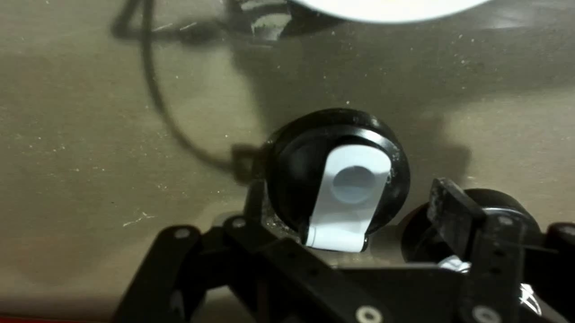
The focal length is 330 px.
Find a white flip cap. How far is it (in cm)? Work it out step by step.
Position in the image: (358, 164)
Endpoints: (319, 190), (376, 206)
Span in pixels = √((376 − 319)² + (206 − 190)²) = 59 px
True span ≈ 3.4 cm
Distance from the camera = focal length × true span ÷ span in pixels = 330 × 3.4 ÷ 59 = 19.0 cm
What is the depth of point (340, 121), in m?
0.193
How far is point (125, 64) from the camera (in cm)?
19.8
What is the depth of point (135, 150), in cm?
22.6
